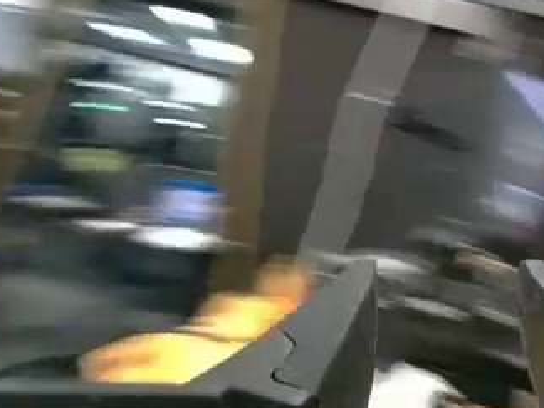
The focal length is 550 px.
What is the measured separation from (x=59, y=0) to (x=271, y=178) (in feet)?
3.993

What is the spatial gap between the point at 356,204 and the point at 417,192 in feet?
0.830

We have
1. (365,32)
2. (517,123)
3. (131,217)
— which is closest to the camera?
(517,123)

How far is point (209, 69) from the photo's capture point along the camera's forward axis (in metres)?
2.456

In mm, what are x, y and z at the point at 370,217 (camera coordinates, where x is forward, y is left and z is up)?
(2145, -395, -54)

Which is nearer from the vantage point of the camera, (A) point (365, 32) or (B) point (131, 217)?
(A) point (365, 32)

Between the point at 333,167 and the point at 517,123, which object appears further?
the point at 333,167

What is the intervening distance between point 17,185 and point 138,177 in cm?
50.5

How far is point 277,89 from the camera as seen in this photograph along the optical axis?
2312mm

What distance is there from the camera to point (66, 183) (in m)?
2.547

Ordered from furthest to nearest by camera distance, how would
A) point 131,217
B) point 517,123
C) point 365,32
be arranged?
point 131,217 → point 365,32 → point 517,123

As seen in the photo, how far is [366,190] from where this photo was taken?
7.081 ft

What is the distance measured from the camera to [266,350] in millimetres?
71

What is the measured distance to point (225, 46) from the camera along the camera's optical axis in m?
2.438

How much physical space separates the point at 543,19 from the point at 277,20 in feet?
3.636

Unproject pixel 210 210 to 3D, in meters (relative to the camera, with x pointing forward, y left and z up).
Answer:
(2.455, 0.250, -0.028)

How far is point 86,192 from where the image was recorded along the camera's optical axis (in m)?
2.537

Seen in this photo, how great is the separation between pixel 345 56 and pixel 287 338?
226.2 centimetres

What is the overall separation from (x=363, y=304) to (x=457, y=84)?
2133mm

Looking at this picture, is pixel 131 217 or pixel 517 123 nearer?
pixel 517 123

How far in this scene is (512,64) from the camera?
6.477ft

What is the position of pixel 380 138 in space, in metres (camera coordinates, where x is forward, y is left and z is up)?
(2.141, -0.436, 0.263)

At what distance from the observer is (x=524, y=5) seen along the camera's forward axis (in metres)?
1.976
